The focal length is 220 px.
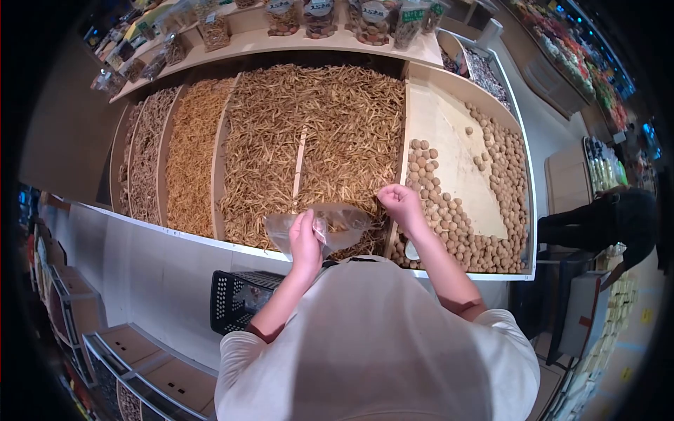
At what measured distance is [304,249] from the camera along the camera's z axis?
1.314 ft

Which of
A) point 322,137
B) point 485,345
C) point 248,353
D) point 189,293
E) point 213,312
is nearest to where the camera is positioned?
point 485,345

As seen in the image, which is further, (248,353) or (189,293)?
(189,293)

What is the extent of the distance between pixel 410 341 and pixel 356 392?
0.100m

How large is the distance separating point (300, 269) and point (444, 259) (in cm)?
30.5

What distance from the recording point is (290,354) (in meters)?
0.233

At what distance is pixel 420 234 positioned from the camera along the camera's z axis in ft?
1.467

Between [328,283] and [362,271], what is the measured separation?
7.8cm

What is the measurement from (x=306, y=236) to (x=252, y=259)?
1.127 metres

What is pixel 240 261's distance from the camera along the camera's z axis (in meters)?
1.408

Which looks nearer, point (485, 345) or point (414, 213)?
point (485, 345)

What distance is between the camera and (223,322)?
1.023 metres

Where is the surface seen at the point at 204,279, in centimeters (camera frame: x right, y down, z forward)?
(-122.8, 52.1, 153.3)

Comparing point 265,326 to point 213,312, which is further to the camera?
point 213,312

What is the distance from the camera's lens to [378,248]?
0.691 meters

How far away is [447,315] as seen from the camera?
10.63 inches

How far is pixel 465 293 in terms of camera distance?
1.295ft

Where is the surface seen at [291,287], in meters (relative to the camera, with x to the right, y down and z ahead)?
(-0.106, 0.136, 0.406)

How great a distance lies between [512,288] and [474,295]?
1.601m

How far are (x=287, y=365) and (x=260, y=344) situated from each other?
0.151 metres

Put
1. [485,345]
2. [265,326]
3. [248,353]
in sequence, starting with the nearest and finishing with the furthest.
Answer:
[485,345] < [248,353] < [265,326]

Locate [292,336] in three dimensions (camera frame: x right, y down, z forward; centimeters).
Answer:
(-7.5, 16.6, 26.7)

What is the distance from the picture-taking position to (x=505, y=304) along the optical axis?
1356 mm
